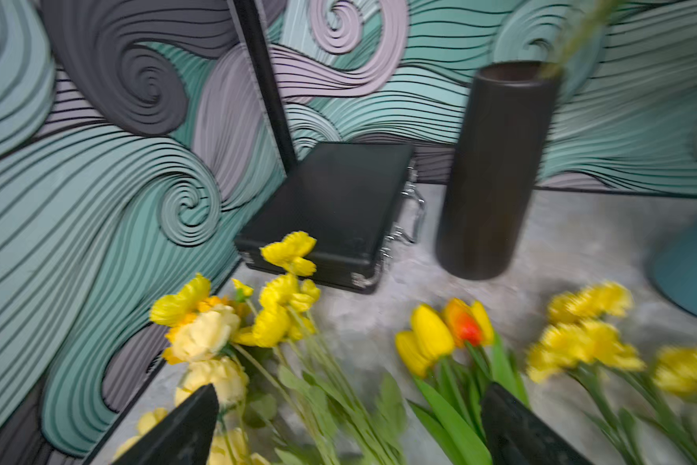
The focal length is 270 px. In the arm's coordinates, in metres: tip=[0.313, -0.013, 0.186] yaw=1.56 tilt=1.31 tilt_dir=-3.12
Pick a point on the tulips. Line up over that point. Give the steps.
Tulips: at (432, 340)
Where the gripper would land: below the image
Offset right in the image ≈ 0.061 m
Offset up in the image ≈ 0.085 m
Image right, in the arm's axes = (cos(yaw), sin(yaw)) = (cos(1.56), sin(1.56)) = (0.011, 1.000)
Image up, in the arm's axes = (-sin(yaw), cos(yaw)) = (-1.000, 0.011)
Move = offset right × image right + offset up × image up = 0.061 × (0.011, 1.000) + 0.085 × (-1.000, 0.011) = (-0.084, 0.062) m
New position = tip + move = (0.313, -0.013) + (-0.084, 0.062) = (0.229, 0.049) m
Distance to move = √((-0.084)² + 0.062²) = 0.104 m
Lined up before moving (within 0.02 m)? 0.104 ≥ 0.02, so no
